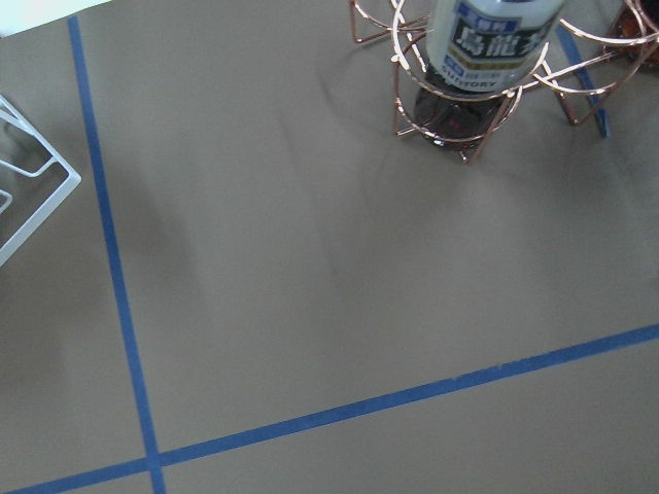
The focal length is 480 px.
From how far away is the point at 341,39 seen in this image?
15.79 inches

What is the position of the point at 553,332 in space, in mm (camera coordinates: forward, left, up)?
(343, -160, -60)

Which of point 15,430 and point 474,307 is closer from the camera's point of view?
point 474,307

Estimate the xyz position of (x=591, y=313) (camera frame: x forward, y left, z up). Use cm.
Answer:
(34.2, -18.7, -4.5)

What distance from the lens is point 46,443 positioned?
372mm

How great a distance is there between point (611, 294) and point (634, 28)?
0.193 m

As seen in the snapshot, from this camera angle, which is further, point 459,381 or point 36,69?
point 36,69

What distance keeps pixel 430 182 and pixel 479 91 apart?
110 mm

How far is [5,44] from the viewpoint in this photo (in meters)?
0.439

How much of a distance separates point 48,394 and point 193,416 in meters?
0.121

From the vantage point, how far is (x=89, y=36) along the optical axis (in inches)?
16.93

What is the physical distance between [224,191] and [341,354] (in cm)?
16.0

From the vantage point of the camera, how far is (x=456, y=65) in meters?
0.252

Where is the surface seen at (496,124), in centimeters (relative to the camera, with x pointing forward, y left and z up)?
(32.4, -11.3, 8.5)

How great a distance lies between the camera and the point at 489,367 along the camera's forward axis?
1.129 ft

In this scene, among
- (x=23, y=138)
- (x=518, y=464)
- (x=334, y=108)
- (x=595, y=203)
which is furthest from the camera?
(x=23, y=138)

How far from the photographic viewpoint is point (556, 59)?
377mm

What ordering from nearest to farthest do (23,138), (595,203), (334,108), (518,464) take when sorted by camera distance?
(518,464)
(595,203)
(334,108)
(23,138)

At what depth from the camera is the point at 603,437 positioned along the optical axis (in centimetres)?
32.8

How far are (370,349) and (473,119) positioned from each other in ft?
0.579

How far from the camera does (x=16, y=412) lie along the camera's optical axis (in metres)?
0.379

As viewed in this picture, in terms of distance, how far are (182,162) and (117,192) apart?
61mm

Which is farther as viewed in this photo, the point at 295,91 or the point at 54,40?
the point at 54,40
